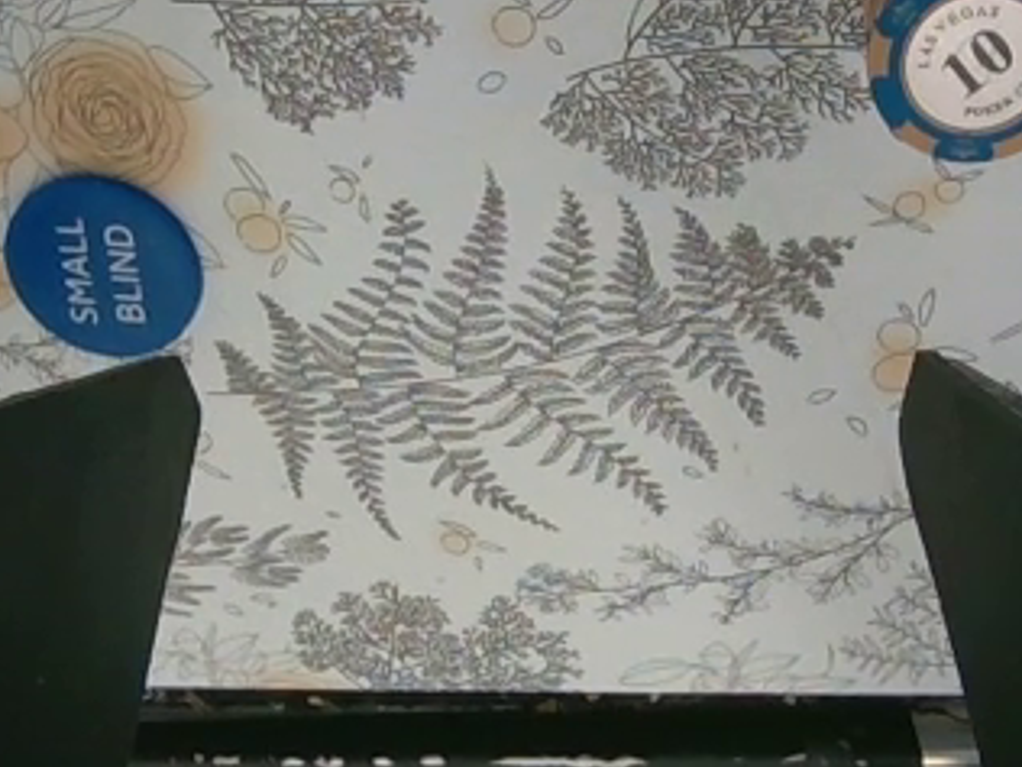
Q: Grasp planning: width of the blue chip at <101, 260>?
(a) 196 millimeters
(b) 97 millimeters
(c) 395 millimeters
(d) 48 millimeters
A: d
